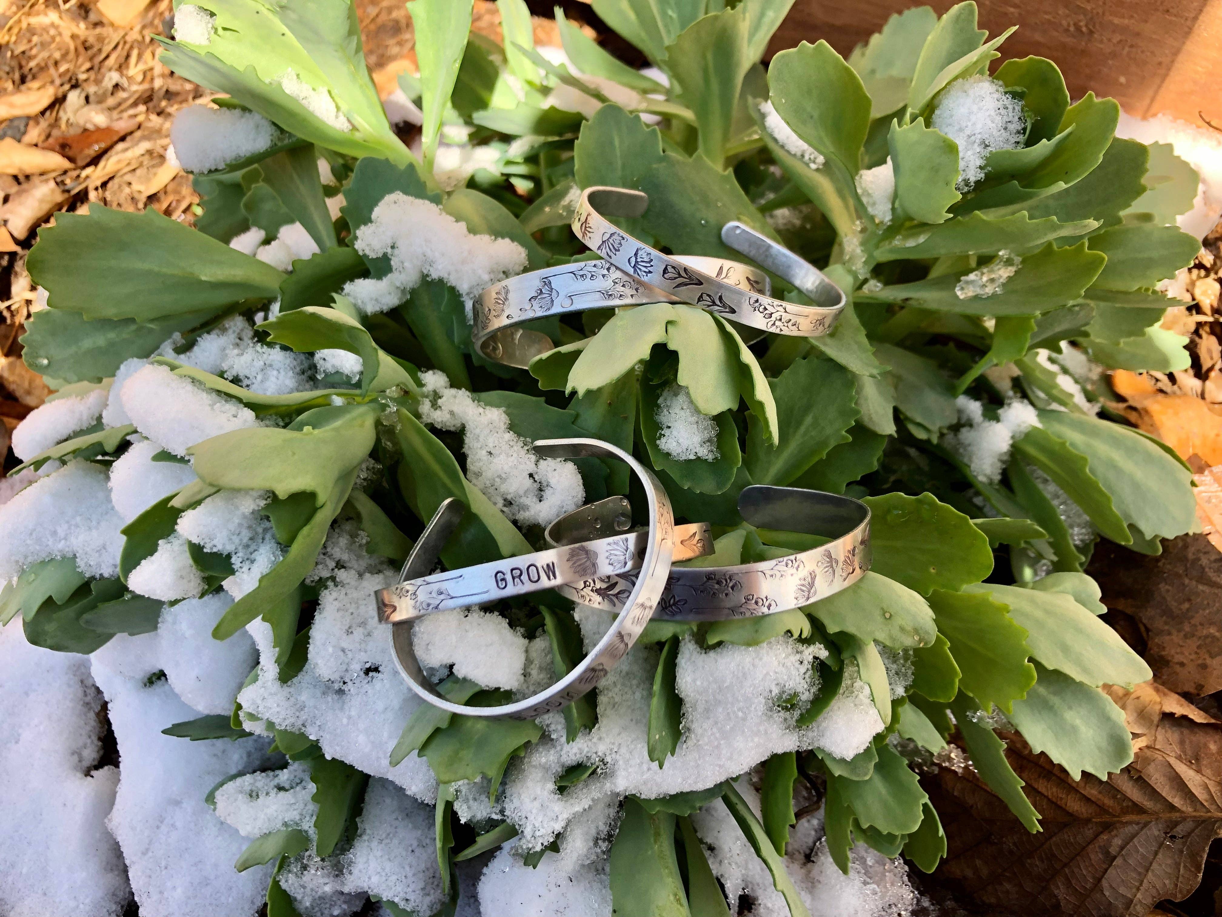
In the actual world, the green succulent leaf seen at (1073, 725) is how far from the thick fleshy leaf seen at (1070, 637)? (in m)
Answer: Roughly 0.018 m
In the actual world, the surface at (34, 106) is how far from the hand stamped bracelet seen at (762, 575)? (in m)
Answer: Roughly 0.256 m
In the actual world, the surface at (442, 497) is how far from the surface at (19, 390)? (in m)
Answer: Roughly 0.157 m
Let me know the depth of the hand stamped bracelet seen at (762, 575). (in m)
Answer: Roughly 0.205 m
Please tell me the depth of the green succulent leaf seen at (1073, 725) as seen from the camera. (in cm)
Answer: Roughly 23.3 cm
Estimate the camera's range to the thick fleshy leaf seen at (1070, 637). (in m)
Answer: Roughly 0.230 m
